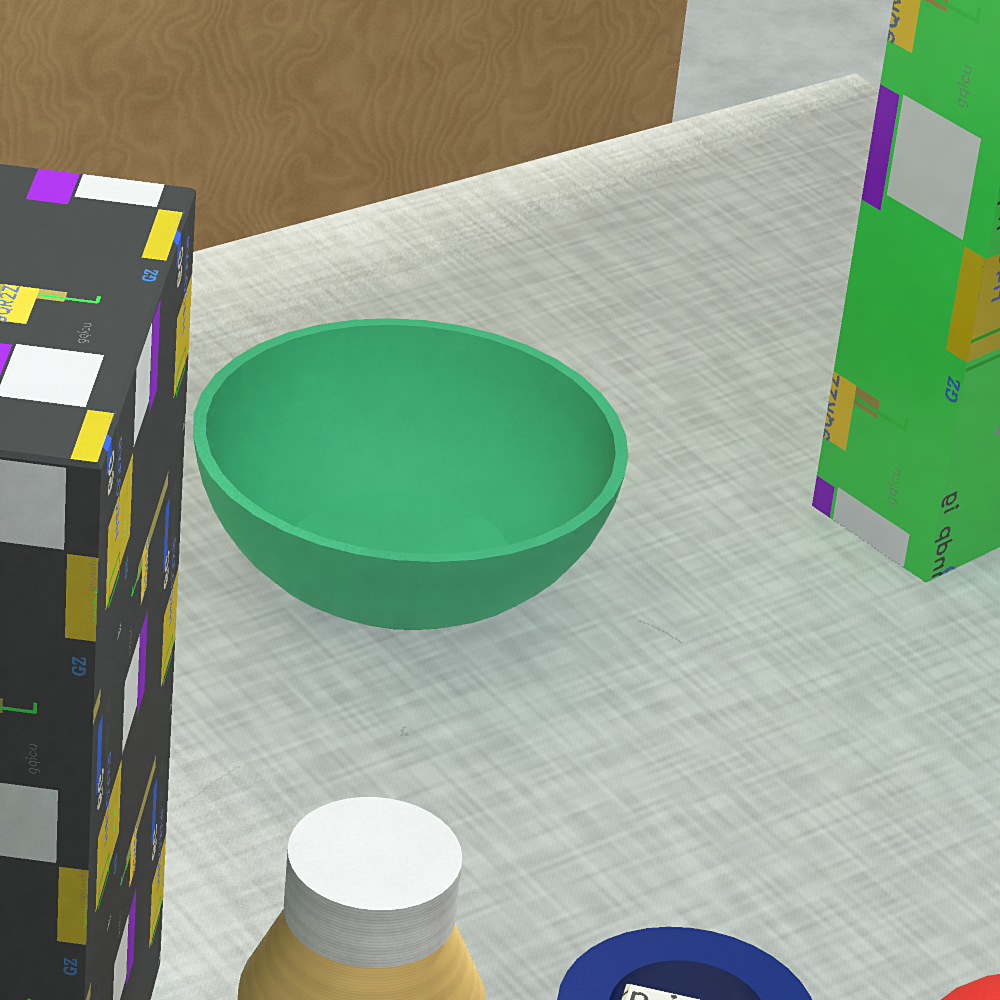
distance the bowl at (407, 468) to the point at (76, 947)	28 cm.
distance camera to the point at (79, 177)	67 cm.
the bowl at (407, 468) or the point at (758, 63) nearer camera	The bowl at (407, 468).
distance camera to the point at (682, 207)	105 cm.
